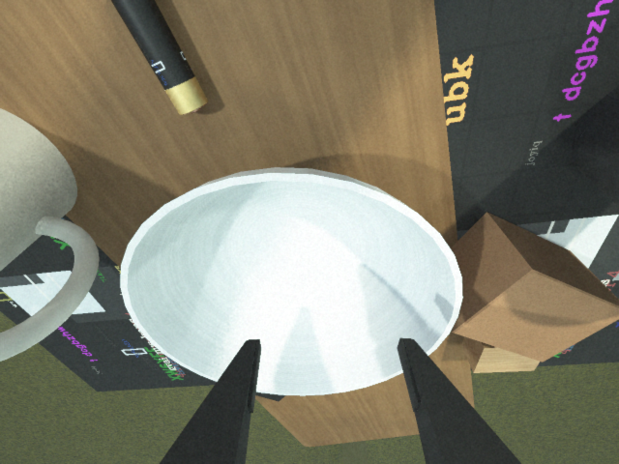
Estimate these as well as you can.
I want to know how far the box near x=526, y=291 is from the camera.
approx. 14.8 centimeters

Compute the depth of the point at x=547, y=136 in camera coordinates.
approx. 15.1 centimeters

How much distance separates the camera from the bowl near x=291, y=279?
approx. 21.0 centimeters

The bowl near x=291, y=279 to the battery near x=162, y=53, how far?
approx. 14.4 centimeters

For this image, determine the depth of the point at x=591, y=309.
approx. 15.6 centimeters

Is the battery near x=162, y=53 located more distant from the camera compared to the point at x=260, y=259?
no

